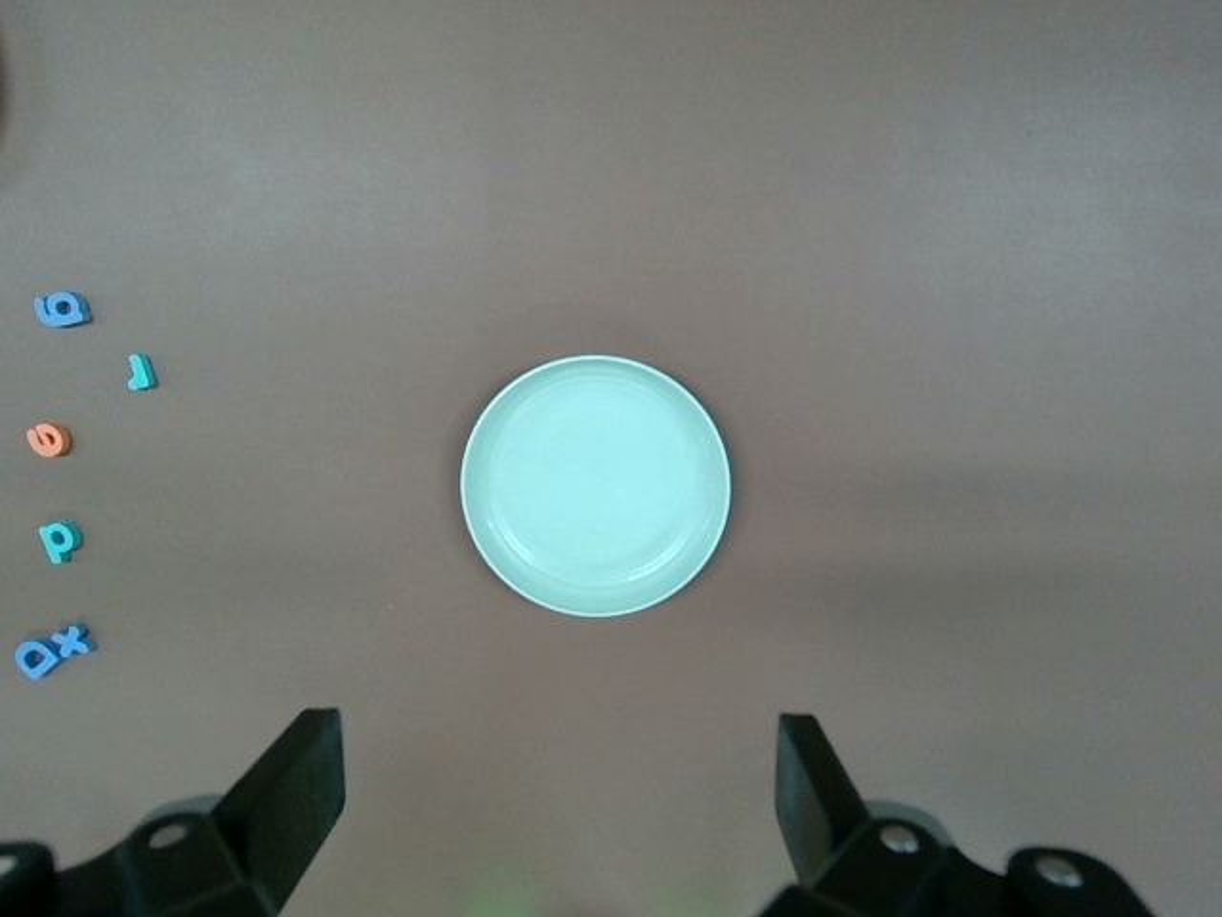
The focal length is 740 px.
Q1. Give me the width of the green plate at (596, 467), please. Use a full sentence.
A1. The span of the green plate at (596, 467) from edge to edge is 7.8 inches.

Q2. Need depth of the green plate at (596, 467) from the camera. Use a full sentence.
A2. The distance from the camera to the green plate at (596, 467) is 22.0 inches.

